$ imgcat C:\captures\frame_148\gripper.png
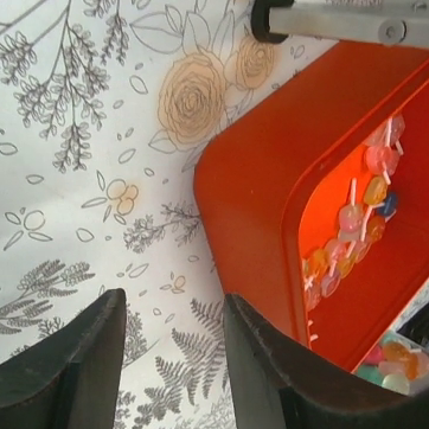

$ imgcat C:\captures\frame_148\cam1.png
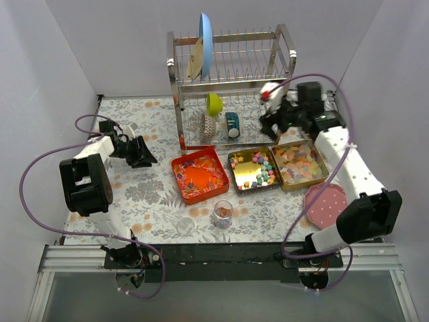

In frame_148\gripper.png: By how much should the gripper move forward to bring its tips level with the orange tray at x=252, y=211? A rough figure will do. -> 6 centimetres
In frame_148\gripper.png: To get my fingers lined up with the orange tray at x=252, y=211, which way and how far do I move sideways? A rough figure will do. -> 3 centimetres to the right
